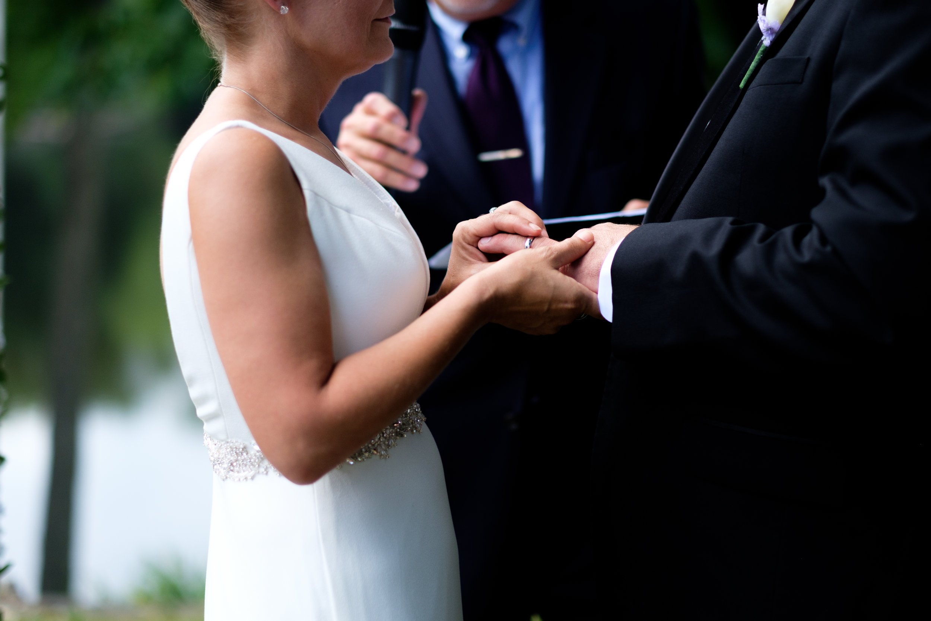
1. I'm curious how wide the dark purple tie is. Use inches. Roughly is fine.
roughly 3 inches
2. Is the beaded belt on dress's width bigger than 3 inches? Answer yes or no.
no
3. What's the distance to the white shirt cuff from the camera position in inches? Roughly is fine.
roughly 47 inches
4. Find the distance between the white shirt cuff at pixel (606, 285) and the thin silver necklace at pixel (289, 125). Use inches. Roughly is fine.
roughly 14 inches
5. Between the beaded belt on dress and the dark purple tie, what's closest to the camera?
the beaded belt on dress
6. Work out how far the thin silver necklace is from the camera's viewpoint. Use inches. Roughly is fine.
roughly 45 inches
